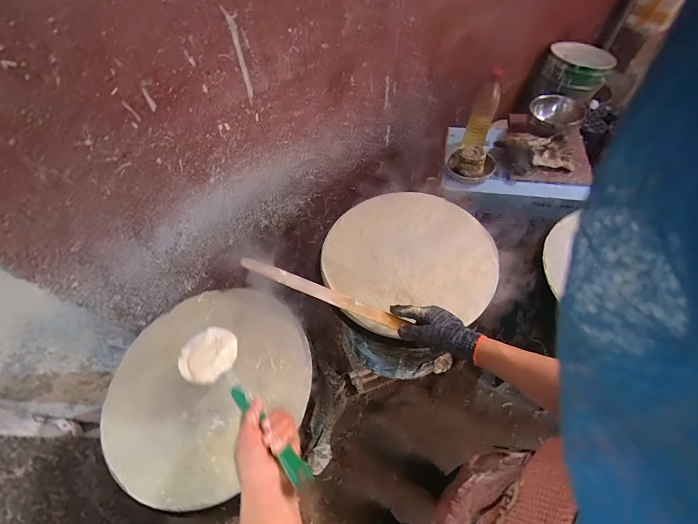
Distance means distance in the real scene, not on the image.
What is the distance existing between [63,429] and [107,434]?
73.7 cm

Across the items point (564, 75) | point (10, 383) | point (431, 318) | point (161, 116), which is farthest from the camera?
point (564, 75)

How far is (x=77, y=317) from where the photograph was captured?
0.830 m

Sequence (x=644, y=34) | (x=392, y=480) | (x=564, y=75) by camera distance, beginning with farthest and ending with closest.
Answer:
(x=644, y=34), (x=564, y=75), (x=392, y=480)

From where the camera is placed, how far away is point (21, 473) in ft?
2.641

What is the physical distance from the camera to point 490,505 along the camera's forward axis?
44.0cm

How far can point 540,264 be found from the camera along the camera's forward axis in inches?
27.87

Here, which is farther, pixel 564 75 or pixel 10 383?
pixel 564 75

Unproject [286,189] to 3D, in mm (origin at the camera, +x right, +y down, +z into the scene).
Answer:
(-204, -234, 1039)

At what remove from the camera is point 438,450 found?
120.6 centimetres

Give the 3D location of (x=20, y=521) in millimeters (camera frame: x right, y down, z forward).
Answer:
(-789, 625, 770)

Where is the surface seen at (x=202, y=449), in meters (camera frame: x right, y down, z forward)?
(-0.245, 0.313, 0.535)

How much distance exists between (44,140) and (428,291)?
754mm

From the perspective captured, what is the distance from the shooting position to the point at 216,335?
1.826 feet

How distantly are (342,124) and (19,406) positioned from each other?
1.253 meters

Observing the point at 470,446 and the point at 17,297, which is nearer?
the point at 17,297

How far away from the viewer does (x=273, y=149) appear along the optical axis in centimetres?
90.1

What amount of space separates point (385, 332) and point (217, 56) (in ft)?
2.149

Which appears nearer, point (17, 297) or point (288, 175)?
point (17, 297)

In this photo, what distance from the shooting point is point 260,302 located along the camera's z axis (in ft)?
2.259

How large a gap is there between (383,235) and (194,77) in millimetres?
514

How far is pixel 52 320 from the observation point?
0.791m

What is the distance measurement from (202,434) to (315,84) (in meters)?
0.854
